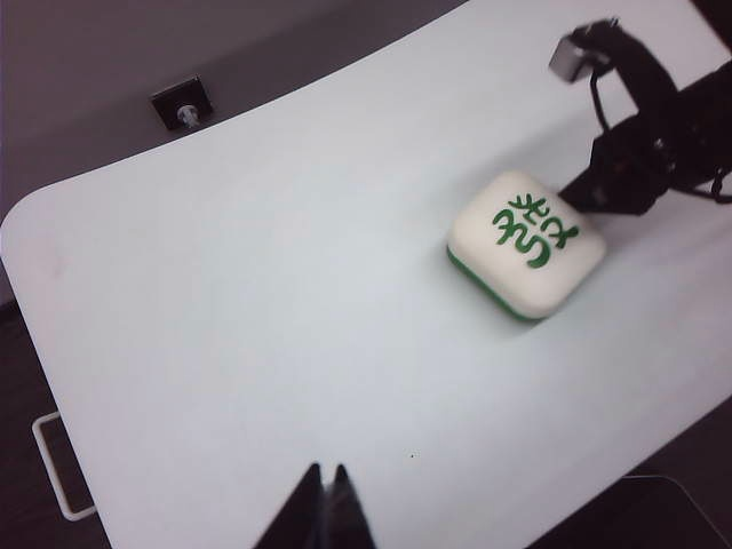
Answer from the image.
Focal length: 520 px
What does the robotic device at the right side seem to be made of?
Mostly black plastic or metal
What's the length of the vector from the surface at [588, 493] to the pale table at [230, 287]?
12.6 inches or so.
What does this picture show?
A pale table seen from above with a white and green block resembling a mahjong tile on it, a black robot arm or gripper beside the block, and dark gripper tips at the bottom edge.
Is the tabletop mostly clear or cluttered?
The tabletop is mostly clear.
